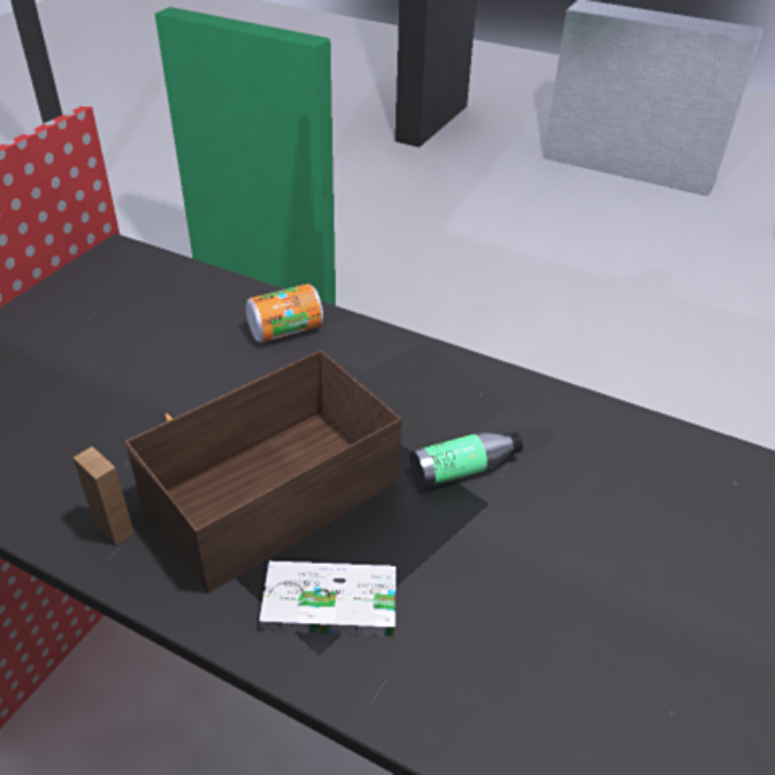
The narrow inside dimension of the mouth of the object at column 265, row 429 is 0.17 m.
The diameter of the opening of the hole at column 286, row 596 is 0.04 m.
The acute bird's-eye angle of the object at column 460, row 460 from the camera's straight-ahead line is 67 deg.
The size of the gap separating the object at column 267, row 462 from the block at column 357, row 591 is 0.02 m.
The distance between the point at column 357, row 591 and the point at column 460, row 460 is 0.23 m.
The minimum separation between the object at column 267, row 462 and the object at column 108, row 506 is 0.03 m.
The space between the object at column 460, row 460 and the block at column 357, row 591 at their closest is 0.14 m.
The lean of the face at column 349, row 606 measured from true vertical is 90 deg.
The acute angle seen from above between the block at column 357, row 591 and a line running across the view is 2 deg.
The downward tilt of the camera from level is 41 deg.
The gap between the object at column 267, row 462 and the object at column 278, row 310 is 0.17 m.
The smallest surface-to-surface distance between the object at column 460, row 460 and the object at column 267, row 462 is 0.02 m.
